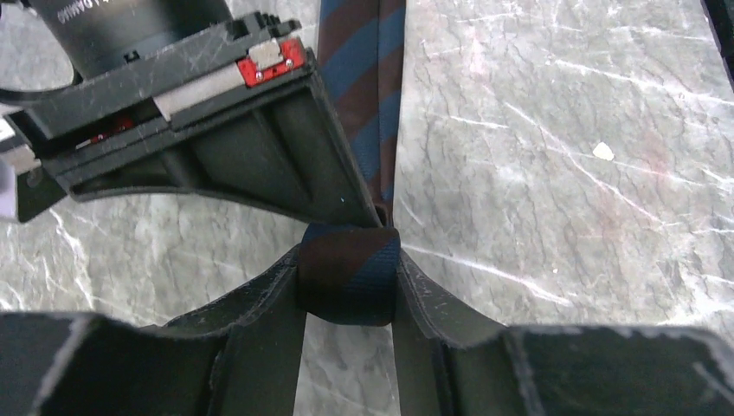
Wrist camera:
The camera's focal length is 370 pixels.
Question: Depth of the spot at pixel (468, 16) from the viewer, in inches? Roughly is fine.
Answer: 9 in

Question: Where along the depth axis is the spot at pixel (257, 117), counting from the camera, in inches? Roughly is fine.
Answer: 5 in

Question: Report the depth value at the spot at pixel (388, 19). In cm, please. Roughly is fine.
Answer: 22 cm

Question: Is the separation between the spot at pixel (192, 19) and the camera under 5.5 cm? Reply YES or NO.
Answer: NO

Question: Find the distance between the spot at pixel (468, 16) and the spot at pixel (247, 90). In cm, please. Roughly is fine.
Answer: 16 cm

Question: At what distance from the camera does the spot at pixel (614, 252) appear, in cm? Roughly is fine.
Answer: 18 cm

